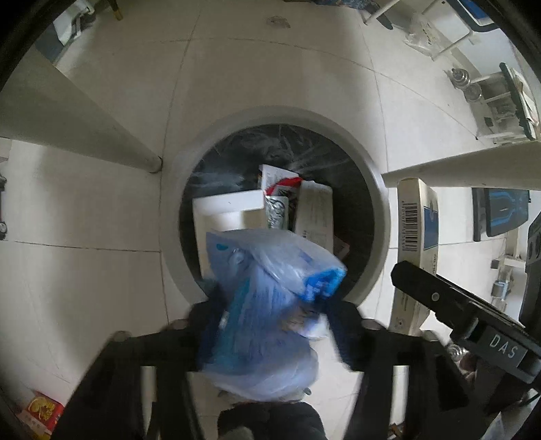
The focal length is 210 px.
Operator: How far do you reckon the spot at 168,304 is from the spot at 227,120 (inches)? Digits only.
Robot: 17
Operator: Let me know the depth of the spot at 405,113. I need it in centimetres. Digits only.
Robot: 53
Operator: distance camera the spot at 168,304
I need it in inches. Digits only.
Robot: 17
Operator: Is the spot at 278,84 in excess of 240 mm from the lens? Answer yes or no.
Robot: yes
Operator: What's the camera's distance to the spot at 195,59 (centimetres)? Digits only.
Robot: 40
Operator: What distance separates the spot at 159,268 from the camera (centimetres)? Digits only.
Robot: 43
